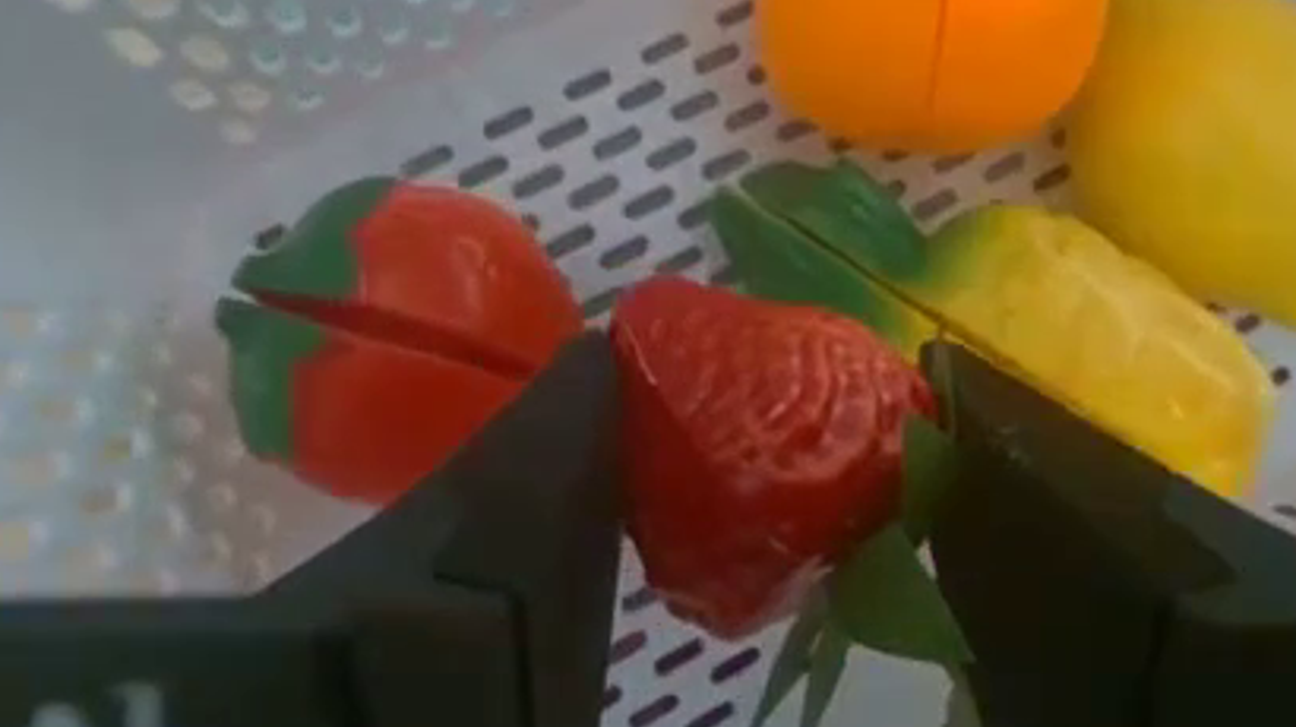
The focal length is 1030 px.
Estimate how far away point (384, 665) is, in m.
0.042
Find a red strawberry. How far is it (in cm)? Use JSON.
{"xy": [747, 437], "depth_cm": 8.7}
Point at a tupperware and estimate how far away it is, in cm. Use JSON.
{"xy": [58, 77], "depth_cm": 11.3}
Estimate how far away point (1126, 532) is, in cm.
6.4
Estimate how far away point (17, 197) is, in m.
0.118
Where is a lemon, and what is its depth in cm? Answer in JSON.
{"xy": [1240, 137], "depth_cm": 14.5}
